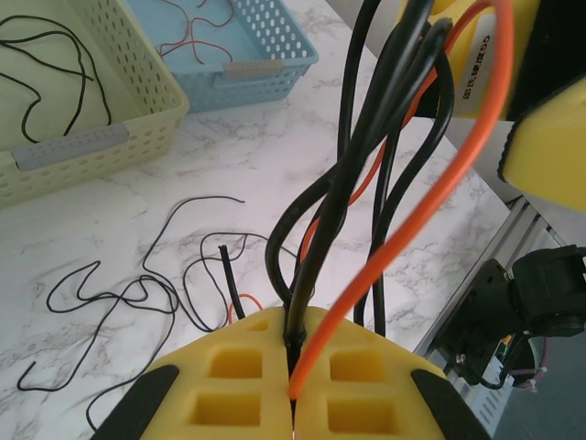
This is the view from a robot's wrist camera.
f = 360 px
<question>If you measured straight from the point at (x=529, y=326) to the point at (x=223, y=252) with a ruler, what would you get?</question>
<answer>0.341 m</answer>
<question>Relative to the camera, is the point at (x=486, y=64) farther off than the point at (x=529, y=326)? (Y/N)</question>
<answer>N</answer>
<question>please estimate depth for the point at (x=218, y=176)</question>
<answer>0.407 m</answer>
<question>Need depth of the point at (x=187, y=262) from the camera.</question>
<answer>0.347 m</answer>
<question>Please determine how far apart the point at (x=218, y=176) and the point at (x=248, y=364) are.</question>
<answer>0.352 m</answer>
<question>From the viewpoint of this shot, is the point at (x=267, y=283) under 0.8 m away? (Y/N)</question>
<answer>Y</answer>
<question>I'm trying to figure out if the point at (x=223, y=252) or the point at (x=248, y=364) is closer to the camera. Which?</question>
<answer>the point at (x=248, y=364)</answer>
